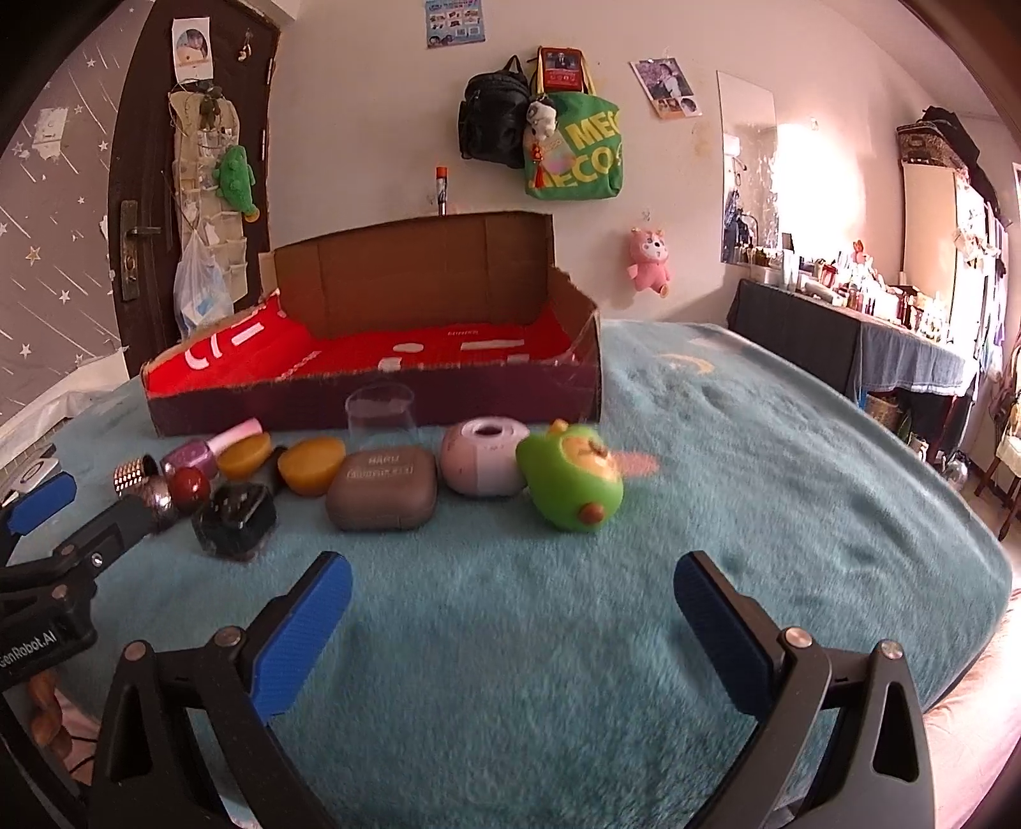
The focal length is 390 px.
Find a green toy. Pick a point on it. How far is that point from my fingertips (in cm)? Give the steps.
Where the fingertips would meet: at (515, 550), depth ≈ 12.9 cm
Green toy: at (570, 484), depth ≈ 14.1 cm
Ahead = object depth − fingertip depth = 14.1 − 12.9 = 1.2 cm
Right of the fingertips ≈ 2.0 cm
Down from the fingertips ≈ -2.1 cm
Distance = √(ahead² + right² + down²) = √(1.2² + 2.0² + (-2.1)²) = 3.1 cm
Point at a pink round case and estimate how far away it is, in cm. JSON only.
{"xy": [482, 465], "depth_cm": 16.6}
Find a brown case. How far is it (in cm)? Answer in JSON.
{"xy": [382, 488], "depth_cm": 15.4}
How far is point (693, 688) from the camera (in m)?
0.088
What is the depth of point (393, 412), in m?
0.188
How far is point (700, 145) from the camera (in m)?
1.017
